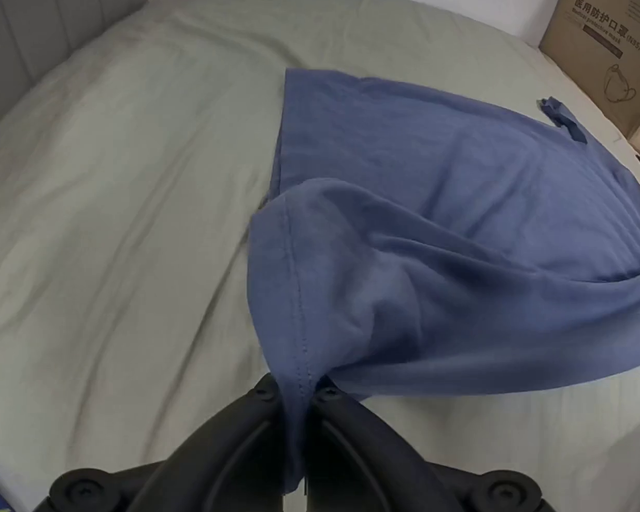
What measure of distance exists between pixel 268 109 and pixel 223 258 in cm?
17.2

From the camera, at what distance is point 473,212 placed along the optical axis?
0.227 m

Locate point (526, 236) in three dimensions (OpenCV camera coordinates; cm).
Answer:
(18.9, -1.6, 22.7)

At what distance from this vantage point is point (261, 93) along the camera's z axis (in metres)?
0.287

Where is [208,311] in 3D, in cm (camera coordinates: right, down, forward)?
(-6.9, 3.5, 17.3)

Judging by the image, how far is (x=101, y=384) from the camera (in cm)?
13.9

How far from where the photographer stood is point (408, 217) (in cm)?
20.0

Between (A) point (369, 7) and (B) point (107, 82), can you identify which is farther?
(A) point (369, 7)

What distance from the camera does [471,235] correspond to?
213 millimetres

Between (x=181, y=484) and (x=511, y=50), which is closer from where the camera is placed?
(x=181, y=484)

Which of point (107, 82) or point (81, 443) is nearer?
point (81, 443)

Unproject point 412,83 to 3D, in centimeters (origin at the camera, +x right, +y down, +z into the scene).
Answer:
(12.3, -22.0, 32.6)

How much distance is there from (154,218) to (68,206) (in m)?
0.096

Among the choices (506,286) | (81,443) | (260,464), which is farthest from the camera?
(506,286)

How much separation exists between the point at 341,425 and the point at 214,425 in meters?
0.036

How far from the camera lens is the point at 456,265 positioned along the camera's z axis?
0.189m

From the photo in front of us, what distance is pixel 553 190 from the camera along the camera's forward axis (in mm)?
271

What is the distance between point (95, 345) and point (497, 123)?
475mm

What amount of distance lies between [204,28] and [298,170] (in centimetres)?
41.4

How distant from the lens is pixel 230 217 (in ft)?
0.677

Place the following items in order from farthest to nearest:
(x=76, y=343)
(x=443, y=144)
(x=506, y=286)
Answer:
(x=443, y=144) > (x=506, y=286) > (x=76, y=343)

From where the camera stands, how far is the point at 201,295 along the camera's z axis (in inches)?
6.96
